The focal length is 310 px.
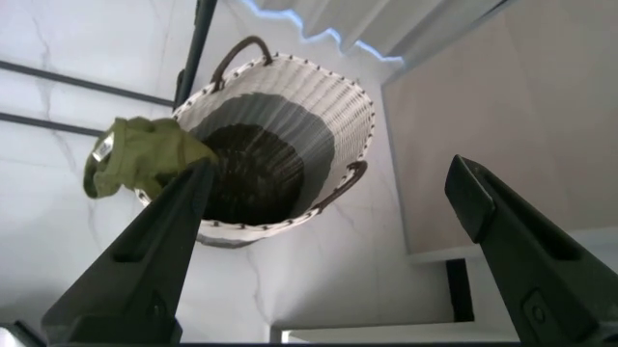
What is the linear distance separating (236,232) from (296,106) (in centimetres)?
40.8

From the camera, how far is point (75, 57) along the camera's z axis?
2.899 ft

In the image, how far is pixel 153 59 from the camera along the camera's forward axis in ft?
3.239

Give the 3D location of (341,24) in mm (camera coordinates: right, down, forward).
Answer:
(146, -631, 1318)

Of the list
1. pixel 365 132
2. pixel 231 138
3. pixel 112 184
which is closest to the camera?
pixel 112 184

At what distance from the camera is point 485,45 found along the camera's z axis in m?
1.067

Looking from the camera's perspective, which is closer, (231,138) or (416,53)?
(231,138)

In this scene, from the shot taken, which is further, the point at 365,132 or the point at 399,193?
the point at 399,193

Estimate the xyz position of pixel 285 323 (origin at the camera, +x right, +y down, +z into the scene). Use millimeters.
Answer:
(-65, 453, 930)

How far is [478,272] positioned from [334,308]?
56.8 centimetres

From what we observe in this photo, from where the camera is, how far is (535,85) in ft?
3.025

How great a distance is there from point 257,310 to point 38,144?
0.730m

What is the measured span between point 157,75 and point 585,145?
4.059ft

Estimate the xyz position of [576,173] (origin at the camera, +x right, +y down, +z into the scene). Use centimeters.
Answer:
(71.4, 0.1, 81.1)

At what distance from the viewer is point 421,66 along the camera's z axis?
4.192 ft

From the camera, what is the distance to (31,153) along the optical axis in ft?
2.520

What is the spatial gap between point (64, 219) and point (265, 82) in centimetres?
60.0

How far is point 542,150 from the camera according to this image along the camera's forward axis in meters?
0.884

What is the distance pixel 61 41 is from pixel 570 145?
1447mm

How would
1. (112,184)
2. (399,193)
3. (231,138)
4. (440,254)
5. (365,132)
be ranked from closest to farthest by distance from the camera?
(112,184) < (365,132) < (231,138) < (440,254) < (399,193)

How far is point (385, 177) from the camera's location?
129.4 centimetres

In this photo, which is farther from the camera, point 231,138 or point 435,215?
point 435,215

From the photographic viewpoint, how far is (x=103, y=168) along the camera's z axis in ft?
1.510
